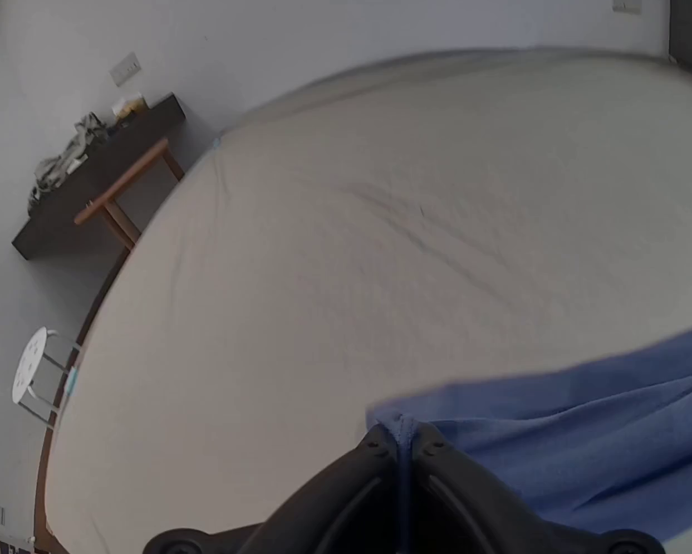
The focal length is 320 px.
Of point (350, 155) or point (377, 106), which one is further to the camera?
point (377, 106)

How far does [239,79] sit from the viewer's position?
3.758 ft

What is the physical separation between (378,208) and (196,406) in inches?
12.90

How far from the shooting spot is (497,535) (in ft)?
0.15

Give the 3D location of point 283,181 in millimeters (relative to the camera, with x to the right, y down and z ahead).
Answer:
(-121, -177, 576)

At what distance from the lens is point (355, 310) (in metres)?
0.31

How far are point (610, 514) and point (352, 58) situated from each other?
1.40 m

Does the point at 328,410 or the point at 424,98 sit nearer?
the point at 328,410

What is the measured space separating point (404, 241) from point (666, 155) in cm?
47.9

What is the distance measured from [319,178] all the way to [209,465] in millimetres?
451

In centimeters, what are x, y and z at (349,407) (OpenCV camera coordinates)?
(0.1, 10.8, 24.8)

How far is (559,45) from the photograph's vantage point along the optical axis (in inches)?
34.23

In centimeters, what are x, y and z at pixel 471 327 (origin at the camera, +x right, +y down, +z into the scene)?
(10.8, 4.4, 25.6)

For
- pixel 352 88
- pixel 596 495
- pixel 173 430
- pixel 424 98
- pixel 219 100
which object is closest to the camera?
pixel 596 495

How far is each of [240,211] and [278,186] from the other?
8.3 cm

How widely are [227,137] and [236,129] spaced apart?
2.52 inches

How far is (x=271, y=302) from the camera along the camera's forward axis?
36.4 cm

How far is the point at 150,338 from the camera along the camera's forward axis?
0.41 metres

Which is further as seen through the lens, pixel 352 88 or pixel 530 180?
pixel 352 88

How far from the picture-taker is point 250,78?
1.14 meters

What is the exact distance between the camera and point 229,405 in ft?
0.95

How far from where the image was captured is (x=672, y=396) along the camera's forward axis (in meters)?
0.13

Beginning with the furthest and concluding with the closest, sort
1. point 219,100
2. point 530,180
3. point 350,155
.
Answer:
point 219,100, point 350,155, point 530,180
